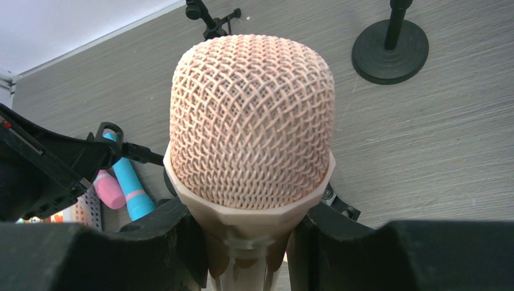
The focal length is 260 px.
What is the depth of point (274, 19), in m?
0.504
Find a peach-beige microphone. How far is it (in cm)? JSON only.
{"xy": [250, 163], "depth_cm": 6.9}
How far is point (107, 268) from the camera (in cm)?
4.1
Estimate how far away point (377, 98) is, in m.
0.406
